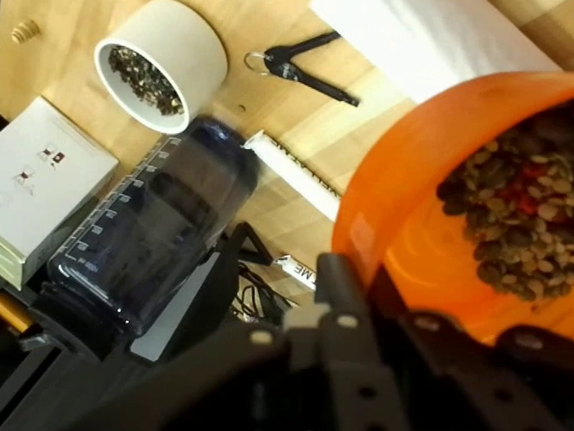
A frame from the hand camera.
- point (x=304, y=300) observed depth: 67.2 cm
- closest to lens, point (x=184, y=374) or point (x=193, y=89): point (x=184, y=374)
- point (x=307, y=64) depth (from camera): 40.2 cm
- distance from camera to point (x=289, y=147): 48.2 cm
- point (x=56, y=61) depth: 58.0 cm
- camera depth of point (x=65, y=216): 62.0 cm
